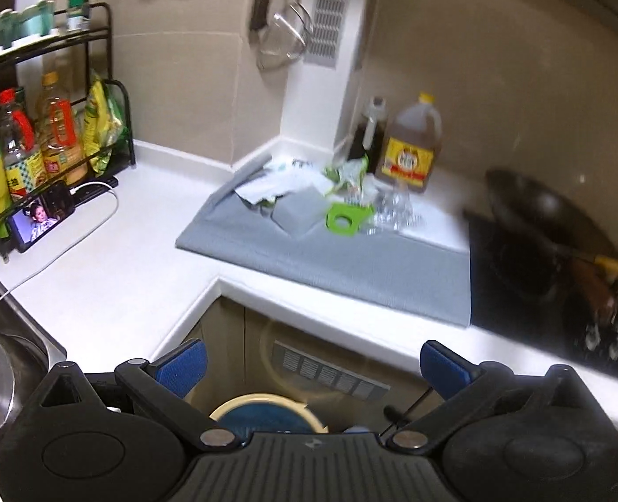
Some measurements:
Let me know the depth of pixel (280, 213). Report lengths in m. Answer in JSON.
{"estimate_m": 0.605}

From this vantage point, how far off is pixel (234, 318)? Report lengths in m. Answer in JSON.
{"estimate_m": 0.592}

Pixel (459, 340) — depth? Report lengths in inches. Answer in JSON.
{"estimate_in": 18.8}

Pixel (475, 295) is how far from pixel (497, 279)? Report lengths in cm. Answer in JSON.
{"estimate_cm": 9.7}

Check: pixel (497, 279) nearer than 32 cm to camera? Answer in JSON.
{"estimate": false}

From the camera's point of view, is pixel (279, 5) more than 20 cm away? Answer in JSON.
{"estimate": true}

